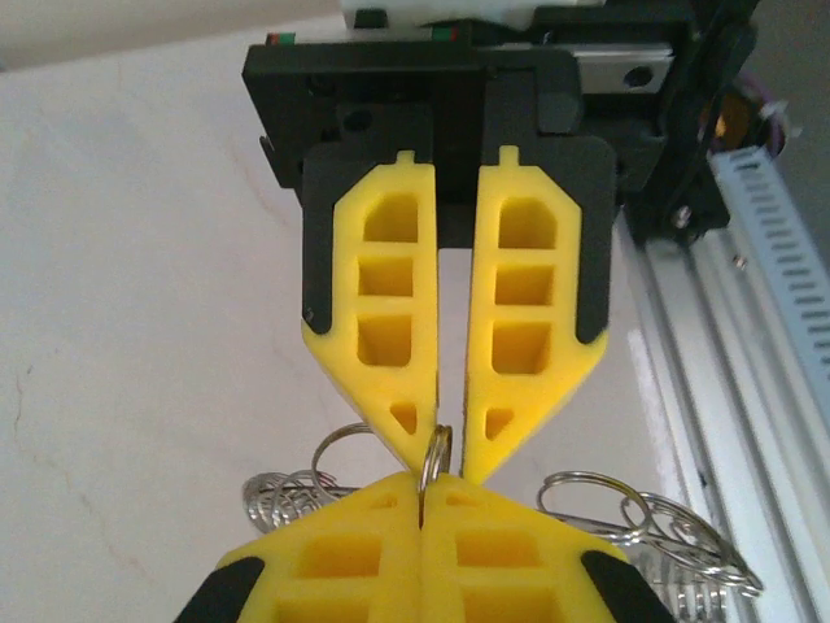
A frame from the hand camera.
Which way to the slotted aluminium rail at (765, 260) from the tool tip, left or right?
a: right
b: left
a
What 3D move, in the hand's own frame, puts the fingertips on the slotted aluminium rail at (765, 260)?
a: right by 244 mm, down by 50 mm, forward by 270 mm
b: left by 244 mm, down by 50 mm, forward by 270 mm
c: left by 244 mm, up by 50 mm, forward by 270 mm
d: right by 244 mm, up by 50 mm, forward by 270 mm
a
